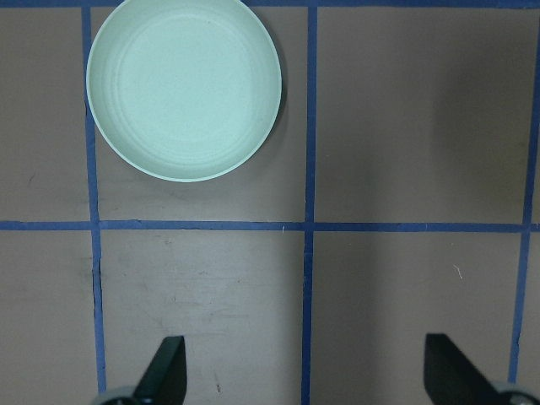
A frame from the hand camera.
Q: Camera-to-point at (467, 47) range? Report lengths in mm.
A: 415 mm.
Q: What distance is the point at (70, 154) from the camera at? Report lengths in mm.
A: 436 mm.
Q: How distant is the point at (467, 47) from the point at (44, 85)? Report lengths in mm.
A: 460 mm.
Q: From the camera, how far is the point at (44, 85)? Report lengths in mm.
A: 427 mm.
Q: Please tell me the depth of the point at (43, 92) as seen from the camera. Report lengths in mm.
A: 428 mm.
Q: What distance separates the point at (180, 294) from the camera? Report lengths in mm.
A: 452 mm.
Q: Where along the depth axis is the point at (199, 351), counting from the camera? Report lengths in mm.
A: 459 mm.
